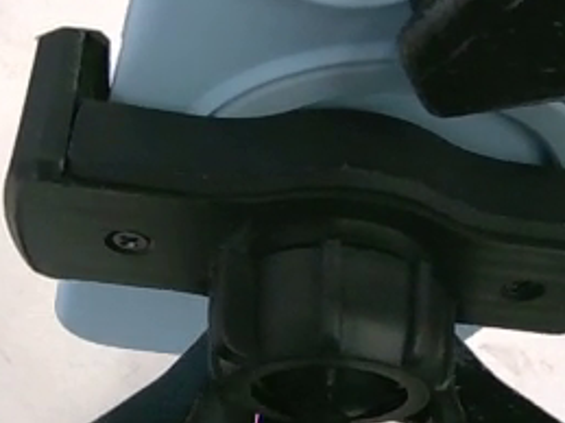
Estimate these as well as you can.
Q1. is the camera less than 20 cm away from the point at (524, 382)
Return a boolean.
A1. False

Q2. For the log: distance between the point at (234, 162) and the point at (230, 387)?
A2. 2.7 cm

Q3. distance camera the point at (369, 417)
A3. 10.6 cm

Q4. how far away is the point at (230, 387) from the camera in this shot
A4. 10.4 cm

Q5. distance from camera to the point at (234, 162)?
A5. 9.9 cm

Q6. How far does the camera sit from the point at (328, 223)?
A6. 9.8 cm

Q7. Measure the point at (385, 312) to the point at (524, 382), straight line.
A7. 23.6 cm

